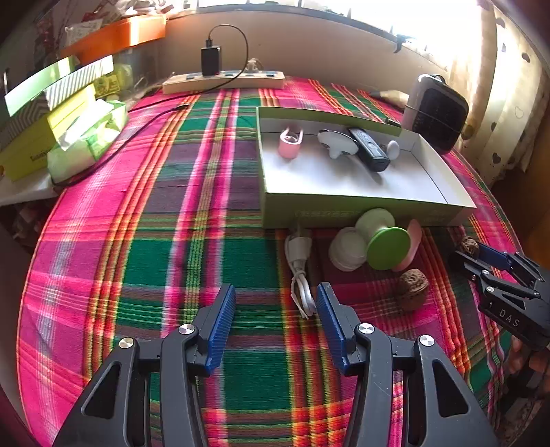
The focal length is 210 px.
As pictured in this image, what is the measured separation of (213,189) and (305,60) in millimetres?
533

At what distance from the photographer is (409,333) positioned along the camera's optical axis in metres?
0.116

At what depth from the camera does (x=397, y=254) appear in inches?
4.84

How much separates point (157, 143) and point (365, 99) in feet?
1.517

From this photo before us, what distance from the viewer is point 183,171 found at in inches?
7.26

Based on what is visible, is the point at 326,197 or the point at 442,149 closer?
the point at 326,197

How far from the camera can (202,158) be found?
19.9cm

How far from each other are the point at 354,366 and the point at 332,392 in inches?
2.13

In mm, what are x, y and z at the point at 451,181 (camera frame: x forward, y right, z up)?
(190, 220, 65)

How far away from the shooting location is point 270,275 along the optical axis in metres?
0.135

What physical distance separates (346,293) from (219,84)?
41.7 cm

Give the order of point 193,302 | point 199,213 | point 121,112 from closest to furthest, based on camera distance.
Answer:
point 193,302 < point 199,213 < point 121,112

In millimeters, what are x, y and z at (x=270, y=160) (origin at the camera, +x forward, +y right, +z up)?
(198, -4, 72)

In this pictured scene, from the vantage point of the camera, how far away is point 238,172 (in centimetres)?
18.7

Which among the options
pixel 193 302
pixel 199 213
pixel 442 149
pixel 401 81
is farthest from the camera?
pixel 401 81

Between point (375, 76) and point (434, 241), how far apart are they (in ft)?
1.889

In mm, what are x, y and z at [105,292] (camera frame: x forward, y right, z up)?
(112, -121, -42)

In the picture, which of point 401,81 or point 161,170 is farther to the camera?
point 401,81

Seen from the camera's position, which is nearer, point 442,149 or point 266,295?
point 266,295

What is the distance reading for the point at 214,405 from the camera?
85mm

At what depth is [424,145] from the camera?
0.749 ft

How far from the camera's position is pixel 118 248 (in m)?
0.132
